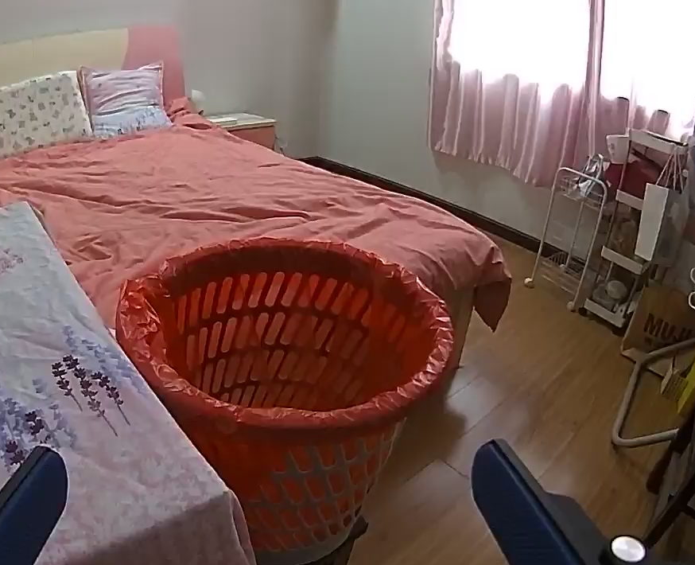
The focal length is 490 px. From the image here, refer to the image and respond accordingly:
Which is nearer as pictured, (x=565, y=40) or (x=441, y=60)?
(x=565, y=40)

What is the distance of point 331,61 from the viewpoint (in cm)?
313.6

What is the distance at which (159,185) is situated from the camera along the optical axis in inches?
58.19

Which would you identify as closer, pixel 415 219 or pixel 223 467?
pixel 223 467

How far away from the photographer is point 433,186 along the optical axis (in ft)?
9.471

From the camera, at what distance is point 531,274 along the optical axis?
2.267 metres

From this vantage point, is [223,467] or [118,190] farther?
[118,190]

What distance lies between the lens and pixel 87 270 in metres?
0.901

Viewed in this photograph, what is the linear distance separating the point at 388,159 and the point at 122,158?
1.759 meters

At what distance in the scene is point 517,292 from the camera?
6.841ft

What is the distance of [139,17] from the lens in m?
2.201

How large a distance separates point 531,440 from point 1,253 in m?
1.329

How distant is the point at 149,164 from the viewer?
169.4 centimetres

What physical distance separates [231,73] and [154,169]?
1413 mm

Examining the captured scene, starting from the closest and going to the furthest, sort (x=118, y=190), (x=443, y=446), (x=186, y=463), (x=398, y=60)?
(x=186, y=463)
(x=443, y=446)
(x=118, y=190)
(x=398, y=60)

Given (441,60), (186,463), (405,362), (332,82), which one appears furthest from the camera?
(332,82)

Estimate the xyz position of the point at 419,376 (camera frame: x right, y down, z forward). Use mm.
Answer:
(52, 65, 341)

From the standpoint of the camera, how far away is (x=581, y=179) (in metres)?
1.902

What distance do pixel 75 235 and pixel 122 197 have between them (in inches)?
12.79

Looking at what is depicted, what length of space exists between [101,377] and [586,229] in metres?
2.345

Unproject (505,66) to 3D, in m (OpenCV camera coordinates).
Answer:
(0.842, -1.104, 2.272)

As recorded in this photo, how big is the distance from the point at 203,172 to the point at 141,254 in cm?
68.0

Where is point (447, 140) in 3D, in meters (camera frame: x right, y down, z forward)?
(0.574, -0.793, 2.649)
